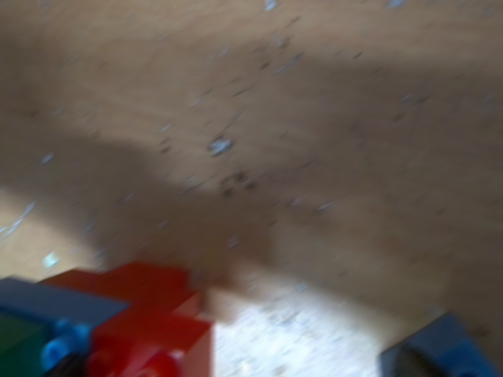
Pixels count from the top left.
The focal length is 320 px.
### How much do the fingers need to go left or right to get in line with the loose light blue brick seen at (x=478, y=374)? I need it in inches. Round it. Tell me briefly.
Estimate: 3 inches right.

